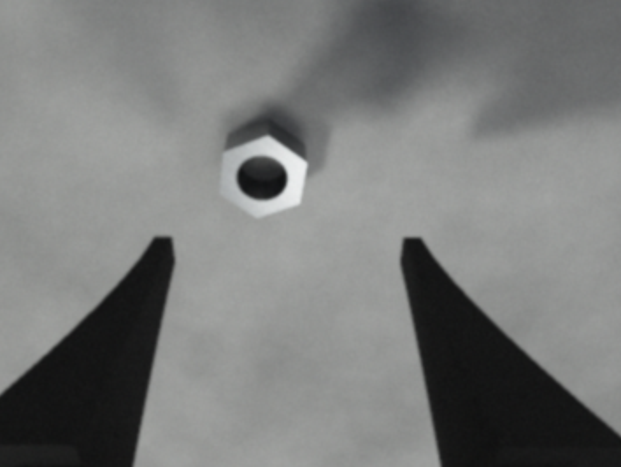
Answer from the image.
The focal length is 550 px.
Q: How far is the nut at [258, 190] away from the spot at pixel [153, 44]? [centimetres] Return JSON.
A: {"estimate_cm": 5.6}
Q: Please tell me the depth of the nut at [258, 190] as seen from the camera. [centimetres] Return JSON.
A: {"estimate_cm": 18.0}
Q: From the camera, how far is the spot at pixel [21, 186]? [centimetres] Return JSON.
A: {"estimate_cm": 18.4}
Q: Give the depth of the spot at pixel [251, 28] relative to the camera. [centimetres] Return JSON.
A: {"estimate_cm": 15.6}
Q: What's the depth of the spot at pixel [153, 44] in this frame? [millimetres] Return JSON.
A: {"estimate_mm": 158}
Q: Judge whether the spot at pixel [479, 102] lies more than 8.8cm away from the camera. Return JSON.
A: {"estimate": true}
